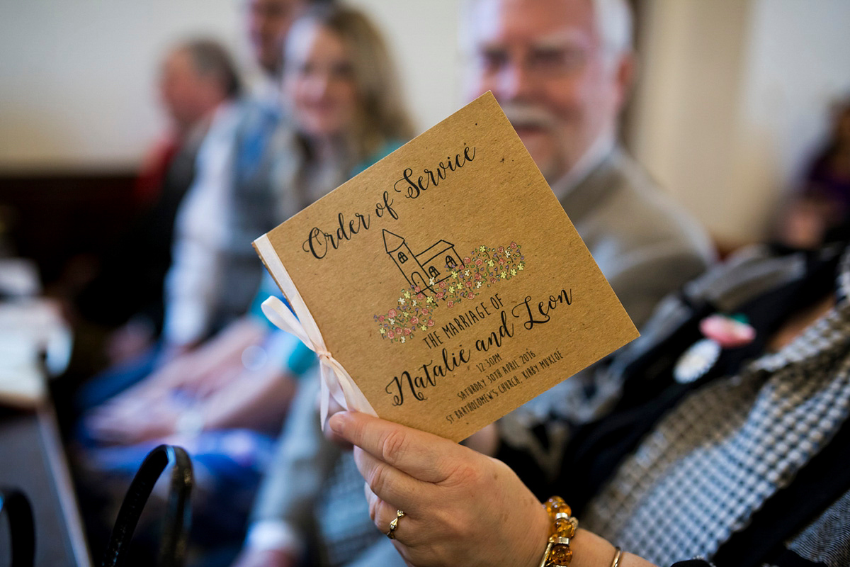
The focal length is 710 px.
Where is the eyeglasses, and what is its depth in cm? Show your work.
Position in the image: (532, 60)
Edges: (474, 59), (586, 61)
Size in the image = √((586 - 474)² + (61 - 59)²) = 112 px
Real size ≈ 12.5 cm
Distance from the camera = focal length · real size / size in the image = 710 · 12.5 / 112 = 79.2 cm
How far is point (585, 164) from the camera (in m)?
0.833
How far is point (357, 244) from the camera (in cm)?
36.1
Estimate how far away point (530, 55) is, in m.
0.787
